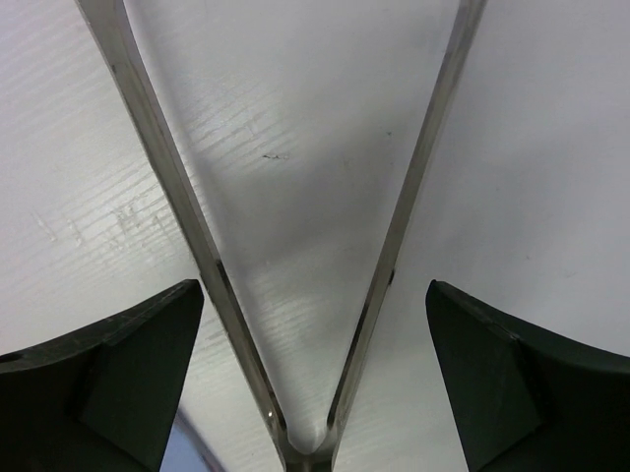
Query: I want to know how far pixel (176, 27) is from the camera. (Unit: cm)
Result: It's roughly 14.0 cm from the lens.
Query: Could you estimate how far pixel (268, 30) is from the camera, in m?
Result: Around 0.141 m.
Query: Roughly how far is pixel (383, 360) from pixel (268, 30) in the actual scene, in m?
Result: Estimated: 0.146 m.
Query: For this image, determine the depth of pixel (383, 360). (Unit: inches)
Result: 7.0 in, roughly.
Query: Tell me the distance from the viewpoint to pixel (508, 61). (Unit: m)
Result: It's roughly 0.146 m from the lens.
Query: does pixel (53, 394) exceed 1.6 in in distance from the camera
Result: Yes.
